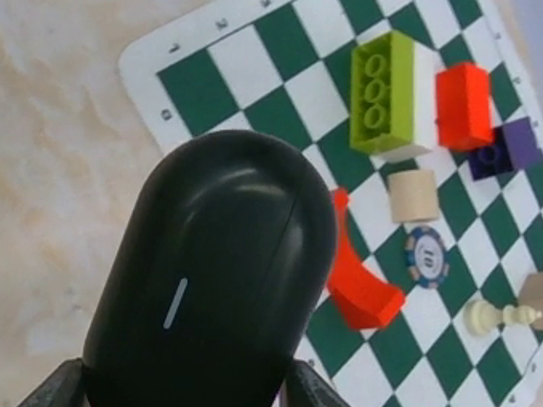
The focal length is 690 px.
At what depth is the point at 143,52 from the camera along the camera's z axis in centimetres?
33.7

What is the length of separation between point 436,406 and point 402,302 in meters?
0.088

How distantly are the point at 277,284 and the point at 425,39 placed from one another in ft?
1.309

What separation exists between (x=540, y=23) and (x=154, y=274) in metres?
0.554

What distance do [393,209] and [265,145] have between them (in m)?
0.314

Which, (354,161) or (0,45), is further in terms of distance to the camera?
(354,161)

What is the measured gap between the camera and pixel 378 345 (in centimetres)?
40.6

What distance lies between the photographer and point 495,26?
55.7 cm

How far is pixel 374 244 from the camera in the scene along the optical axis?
41.9 cm

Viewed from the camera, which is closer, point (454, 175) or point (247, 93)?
point (247, 93)

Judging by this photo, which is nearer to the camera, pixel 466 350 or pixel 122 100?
pixel 122 100

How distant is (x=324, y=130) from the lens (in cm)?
40.9

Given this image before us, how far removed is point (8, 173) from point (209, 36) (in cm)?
13.5

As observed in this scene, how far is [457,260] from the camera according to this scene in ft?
1.546

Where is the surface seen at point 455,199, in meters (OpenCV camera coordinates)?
(0.122, -0.001, 0.482)

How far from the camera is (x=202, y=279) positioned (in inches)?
4.85

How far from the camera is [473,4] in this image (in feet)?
1.777

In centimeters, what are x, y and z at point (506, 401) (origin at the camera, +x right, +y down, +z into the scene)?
(16.1, 13.6, 47.9)

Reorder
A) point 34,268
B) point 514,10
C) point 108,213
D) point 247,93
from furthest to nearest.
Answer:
1. point 514,10
2. point 247,93
3. point 108,213
4. point 34,268

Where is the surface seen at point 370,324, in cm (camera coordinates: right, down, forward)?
(5.4, 6.7, 38.1)

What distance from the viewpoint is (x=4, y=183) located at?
28.0 cm

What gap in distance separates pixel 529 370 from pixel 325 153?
0.234 metres

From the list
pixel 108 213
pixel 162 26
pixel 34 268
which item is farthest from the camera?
pixel 162 26
